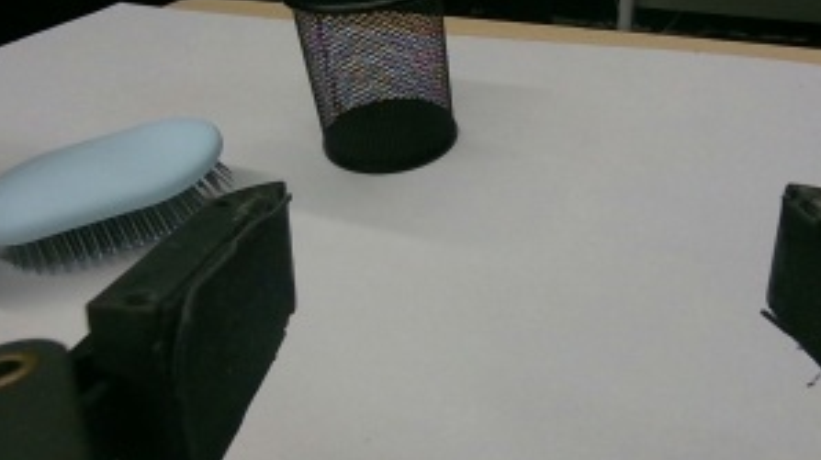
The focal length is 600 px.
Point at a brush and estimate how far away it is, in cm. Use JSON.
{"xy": [95, 196], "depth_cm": 27.6}
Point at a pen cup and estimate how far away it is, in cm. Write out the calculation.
Location: (392, 86)
Edge pixels: (309, 71), (446, 61)
Apparent span = √((446 - 309)² + (71 - 61)²) = 137 px
Real span ≈ 7.4 cm
Depth = focal length × real span / apparent span = 600 × 7.4 / 137 = 32.4 cm
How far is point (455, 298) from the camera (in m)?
0.259
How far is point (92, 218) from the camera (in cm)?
27.5
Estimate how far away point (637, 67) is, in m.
0.444
